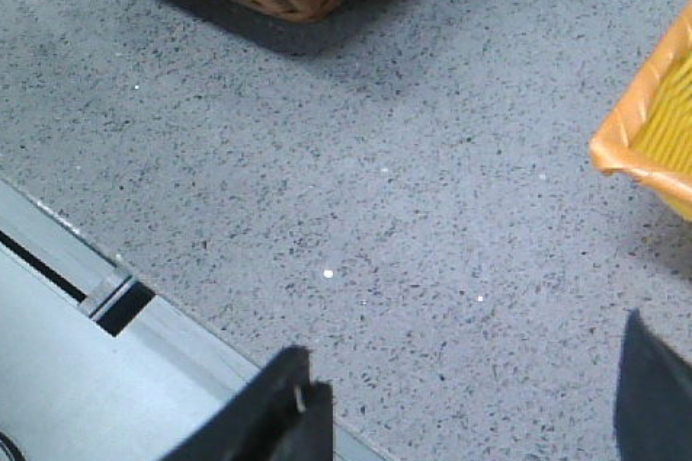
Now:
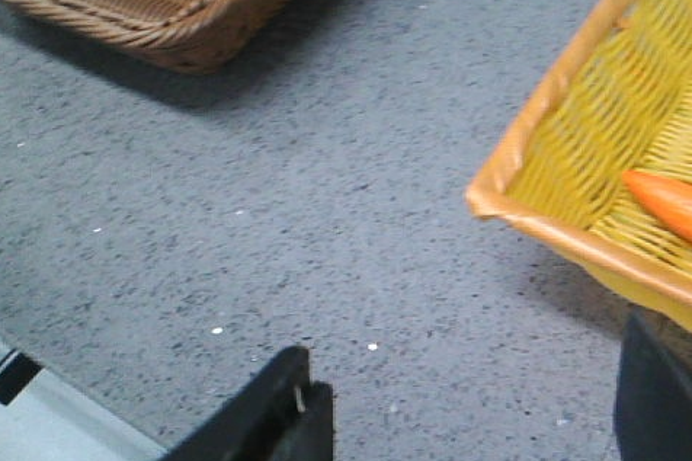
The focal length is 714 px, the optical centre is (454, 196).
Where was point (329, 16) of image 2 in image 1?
out of view
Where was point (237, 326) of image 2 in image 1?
[347, 270]
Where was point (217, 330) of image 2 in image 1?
[328, 273]
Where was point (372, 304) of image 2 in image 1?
[479, 256]
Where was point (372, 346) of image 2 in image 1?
[480, 298]
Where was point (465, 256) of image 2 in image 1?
[574, 213]
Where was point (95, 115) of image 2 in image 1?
[206, 61]
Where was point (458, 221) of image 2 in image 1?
[566, 178]
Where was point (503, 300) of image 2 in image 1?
[614, 259]
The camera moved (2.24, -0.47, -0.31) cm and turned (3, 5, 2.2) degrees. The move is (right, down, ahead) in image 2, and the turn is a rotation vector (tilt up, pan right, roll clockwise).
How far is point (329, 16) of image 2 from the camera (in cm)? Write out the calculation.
Match in image 1: out of view, so can't triangulate
Estimated depth ≈ 46.0 cm
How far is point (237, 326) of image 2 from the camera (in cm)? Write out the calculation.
Match in image 1: (347, 270)
Lens distortion: small
Corrected for the turn = (347, 270) rotated by (-3, -5, -2.2) degrees = (285, 315)
Shift in x = 285 - 237 = 48 px
Pixels from centre = 285 - 454 = -169 px
Depth = (focal length * move right - pixels from centre * move ahead) / shift = (714 * 2.24 - (-169) * (-0.31)) / 48 = (1599.36 - 52.39) / 48 = 1546.97 / 48 = 32.2 cm
